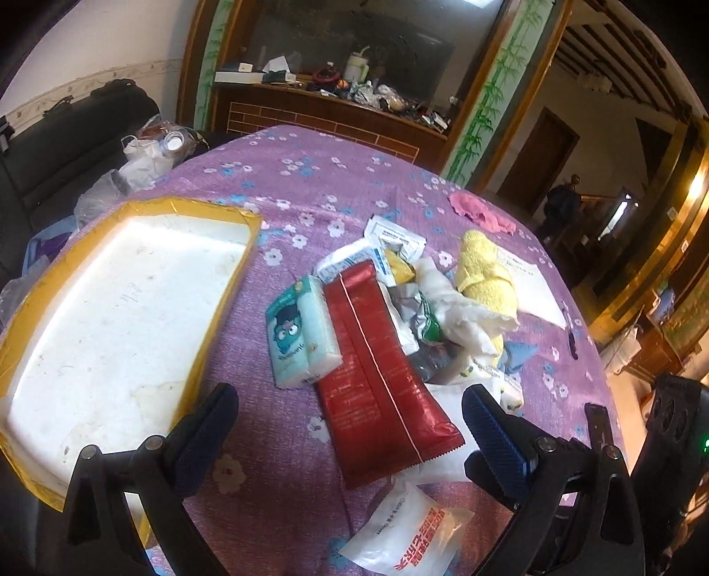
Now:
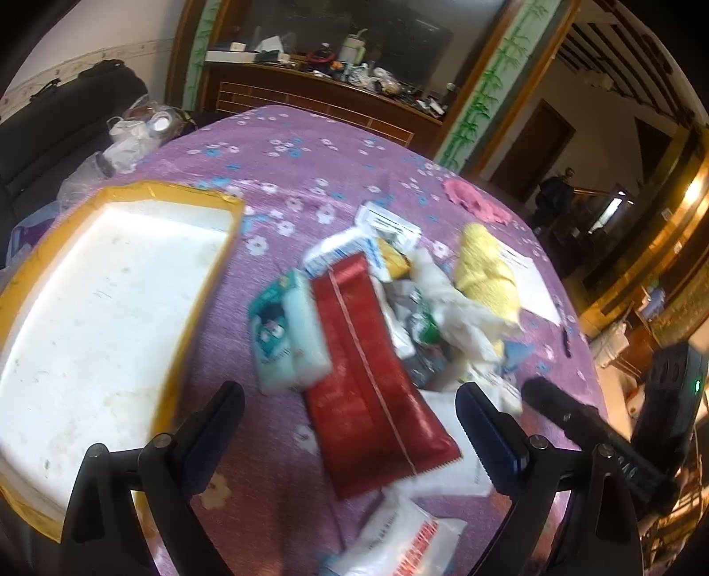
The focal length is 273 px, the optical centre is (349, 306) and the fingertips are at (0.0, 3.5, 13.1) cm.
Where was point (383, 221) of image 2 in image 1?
[390, 234]
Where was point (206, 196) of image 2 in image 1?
[225, 211]
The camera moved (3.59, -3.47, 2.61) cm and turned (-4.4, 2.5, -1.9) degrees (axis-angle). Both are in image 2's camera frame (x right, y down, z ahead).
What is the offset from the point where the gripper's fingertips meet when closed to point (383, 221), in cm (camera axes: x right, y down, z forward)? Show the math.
Match in image 1: (390, 234)
Lens distortion: too large to triangulate
Estimated depth ≈ 33.9 cm
Right of the camera ≈ 4.3 cm
Down from the camera ≈ -10.9 cm
Offset = (right, down, depth) − fingertips = (4.3, -10.9, 33.9) − (0.0, 3.5, 13.1) = (4.3, -14.4, 20.8) cm
Is that point where the fingertips would close? no
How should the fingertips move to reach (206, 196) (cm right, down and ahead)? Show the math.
Match in image 1: (225, 211)
Lens distortion: too large to triangulate
Estimated depth ≈ 22.0 cm
Right of the camera ≈ -13.7 cm
Down from the camera ≈ -10.5 cm
Offset = (right, down, depth) − fingertips = (-13.7, -10.5, 22.0) − (0.0, 3.5, 13.1) = (-13.7, -14.0, 8.9) cm
Is that point where the fingertips would close? no
